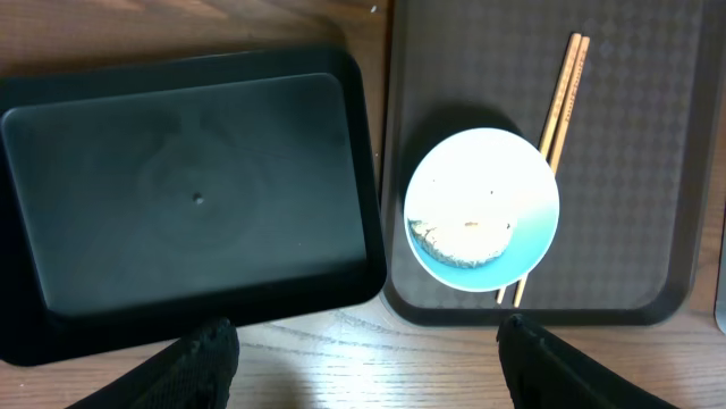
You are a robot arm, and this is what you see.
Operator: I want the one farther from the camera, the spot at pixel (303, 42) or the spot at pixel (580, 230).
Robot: the spot at pixel (580, 230)
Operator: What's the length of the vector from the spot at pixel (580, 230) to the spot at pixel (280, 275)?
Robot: 27.1 cm
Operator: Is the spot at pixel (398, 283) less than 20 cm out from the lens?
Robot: no
